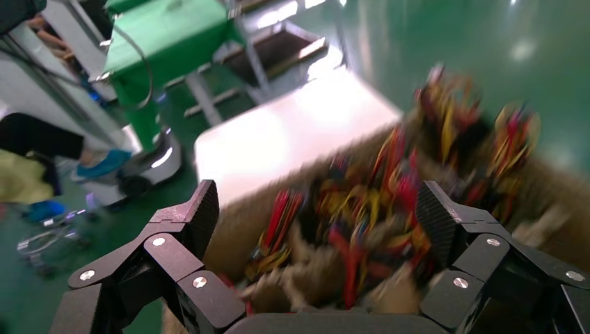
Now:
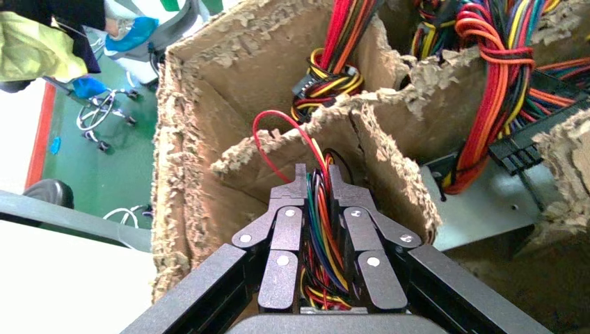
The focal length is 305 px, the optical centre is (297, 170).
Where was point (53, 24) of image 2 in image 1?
[29, 154]
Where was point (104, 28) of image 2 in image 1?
[78, 158]
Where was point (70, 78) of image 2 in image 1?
[32, 202]
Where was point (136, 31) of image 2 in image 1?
[108, 161]
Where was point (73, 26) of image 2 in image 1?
[48, 156]
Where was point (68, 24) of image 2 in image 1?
[44, 155]
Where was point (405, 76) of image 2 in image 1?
[309, 256]
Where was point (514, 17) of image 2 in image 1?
[353, 234]
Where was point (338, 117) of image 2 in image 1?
[270, 286]
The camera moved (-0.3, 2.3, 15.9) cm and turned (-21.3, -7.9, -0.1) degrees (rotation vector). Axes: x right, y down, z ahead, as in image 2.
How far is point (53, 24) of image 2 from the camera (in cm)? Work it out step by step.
In image 1: (29, 154)
Lens distortion: small
With the camera's turn undone = (29, 154) rotated by (21.3, 7.9, 0.1) degrees = (77, 40)
Shift in x = 77 - 53 = 24 px
Pixels from centre = 77 - 297 = -220 px
Depth = (focal length * move right - pixels from centre * move ahead) / shift = (305 * (-0.3) - (-220) * 15.9) / 24 = (-91.5 - (-3498)) / 24 = 3406.5 / 24 = 141.9 cm
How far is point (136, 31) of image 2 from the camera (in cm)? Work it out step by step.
In image 1: (108, 161)
Lens distortion: small
With the camera's turn undone = (108, 161) rotated by (21.3, 7.9, 0.1) degrees = (150, 45)
Shift in x = 150 - 136 = 14 px
Pixels from centre = 150 - 297 = -147 px
Depth = (focal length * move right - pixels from centre * move ahead) / shift = (305 * (-0.3) - (-147) * 15.9) / 14 = (-91.5 - (-2337.3)) / 14 = 2245.8 / 14 = 160.4 cm
